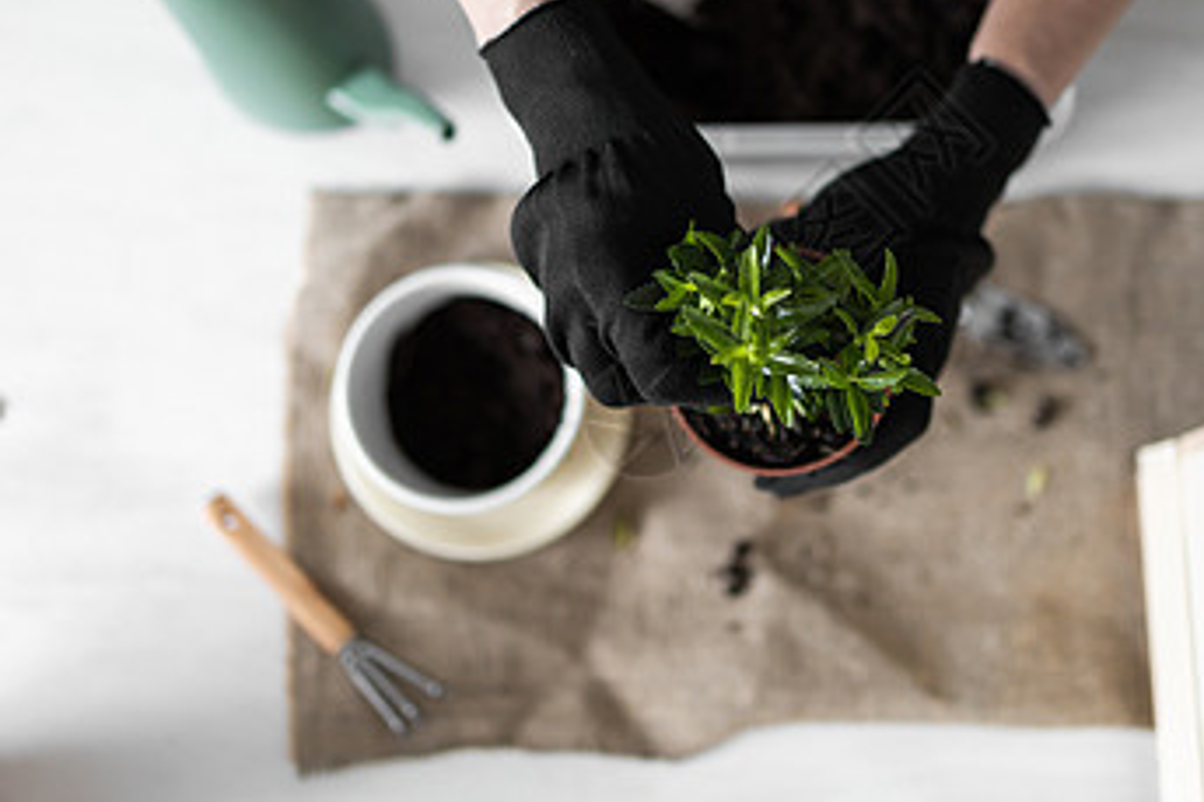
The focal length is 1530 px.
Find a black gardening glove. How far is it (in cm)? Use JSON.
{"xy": [922, 232], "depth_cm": 71.4}
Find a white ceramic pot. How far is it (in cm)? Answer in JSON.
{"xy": [428, 495], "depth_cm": 74.9}
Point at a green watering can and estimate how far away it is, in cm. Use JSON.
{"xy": [267, 5], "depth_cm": 73.7}
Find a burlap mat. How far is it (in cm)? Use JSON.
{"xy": [806, 572], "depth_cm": 82.2}
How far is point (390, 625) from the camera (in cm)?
81.3
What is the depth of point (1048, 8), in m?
0.725
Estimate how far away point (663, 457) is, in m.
0.818
